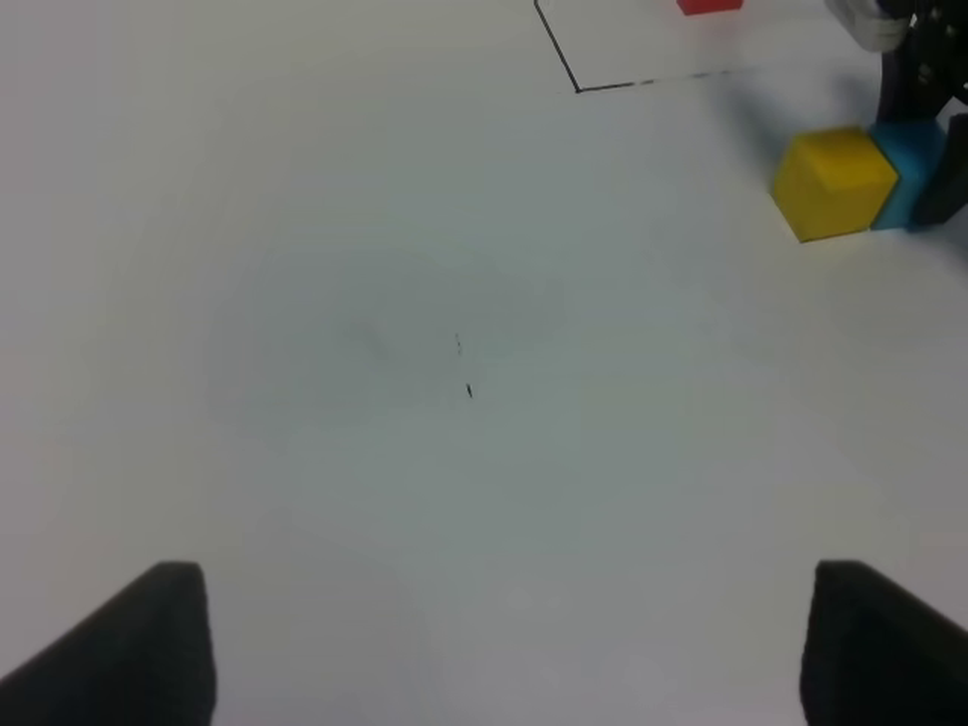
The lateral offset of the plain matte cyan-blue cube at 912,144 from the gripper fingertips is 20.6 cm right.
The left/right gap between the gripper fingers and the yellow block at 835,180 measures 16.3 cm right.
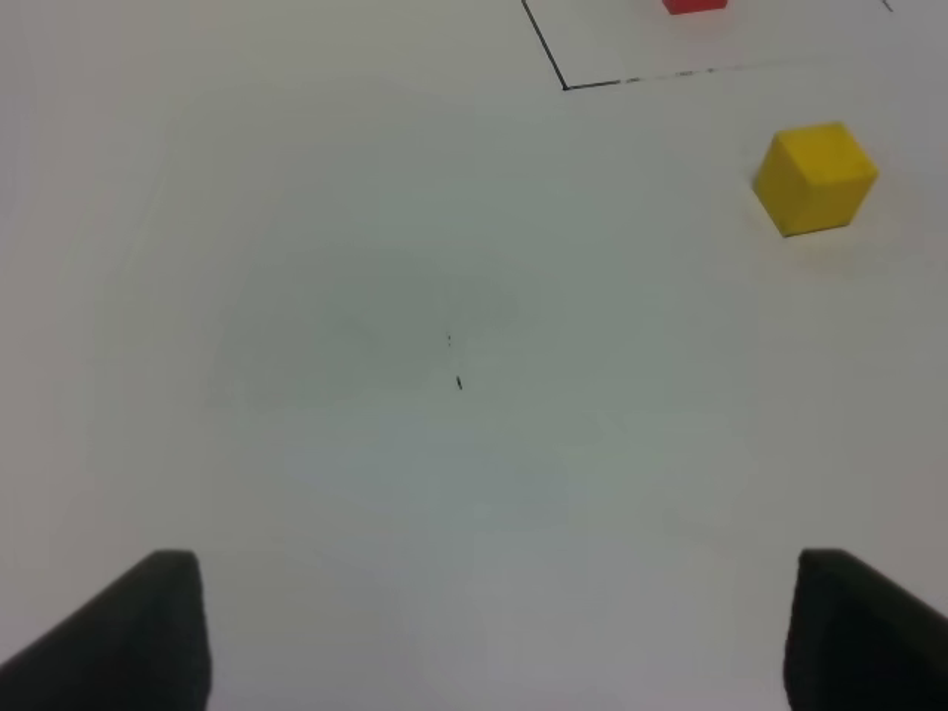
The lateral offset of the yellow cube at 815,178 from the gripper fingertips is 16.2 cm right.
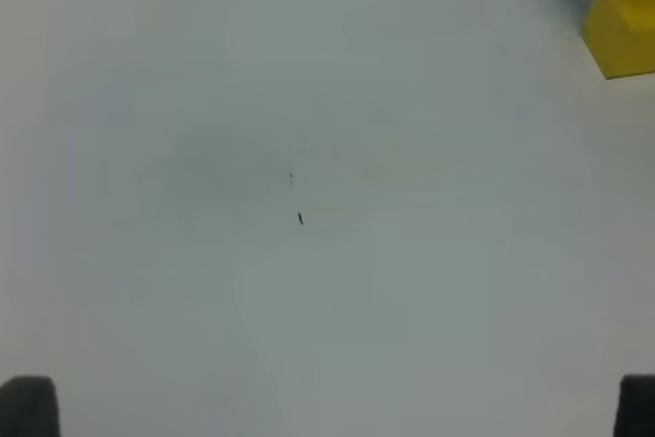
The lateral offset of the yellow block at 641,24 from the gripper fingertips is 16.5 cm right.
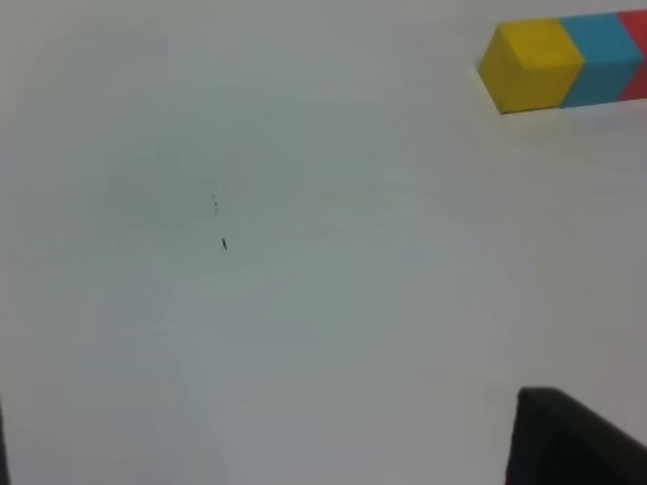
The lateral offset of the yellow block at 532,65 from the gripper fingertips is 16.2 cm right.
